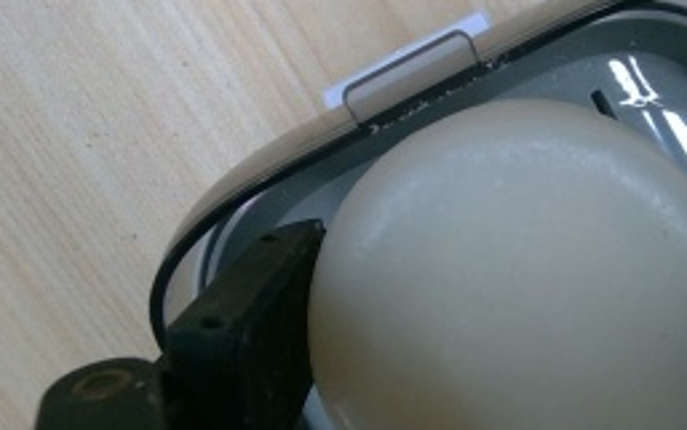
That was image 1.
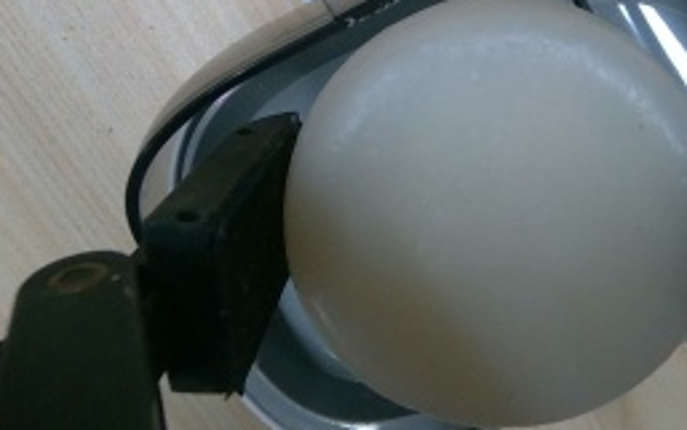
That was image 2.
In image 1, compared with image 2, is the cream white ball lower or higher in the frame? lower
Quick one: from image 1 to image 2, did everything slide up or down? up
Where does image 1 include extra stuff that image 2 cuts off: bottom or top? top
